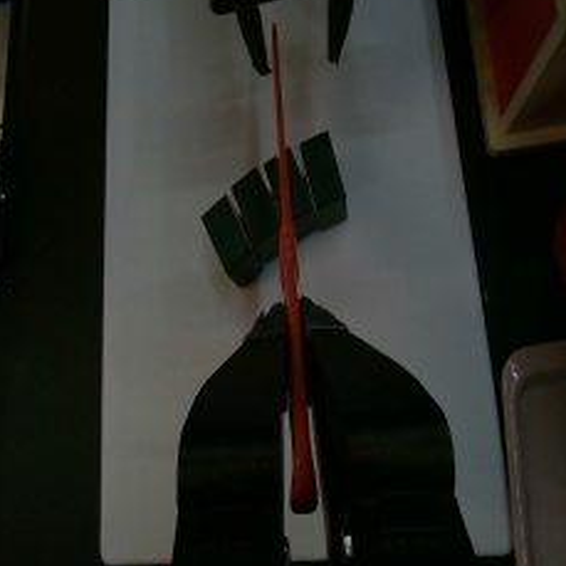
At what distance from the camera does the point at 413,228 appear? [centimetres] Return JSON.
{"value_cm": 26.3}
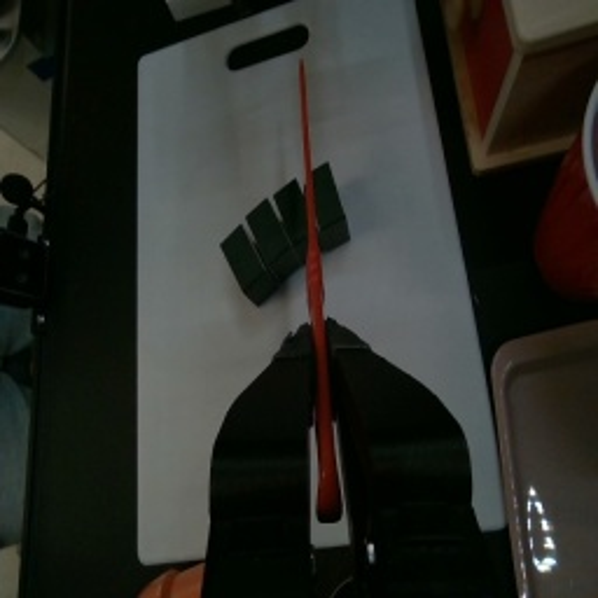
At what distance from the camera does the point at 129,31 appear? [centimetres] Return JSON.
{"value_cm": 38.6}
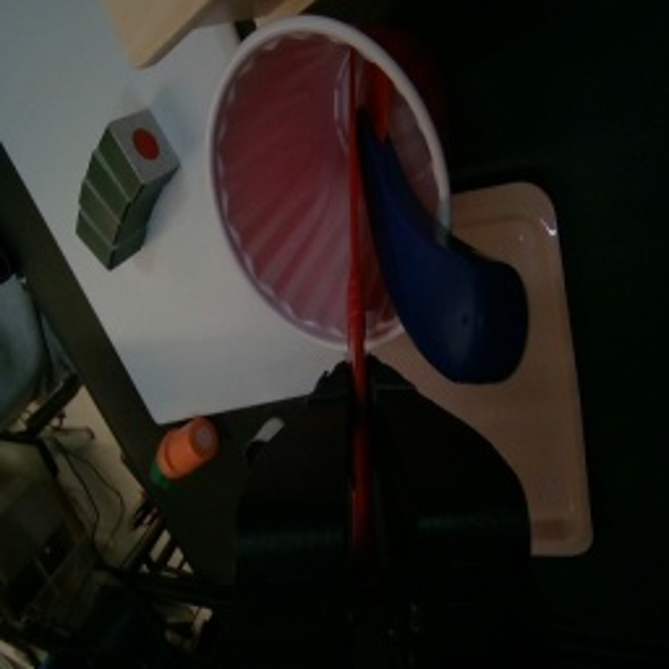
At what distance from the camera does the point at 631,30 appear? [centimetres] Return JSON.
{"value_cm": 17.9}
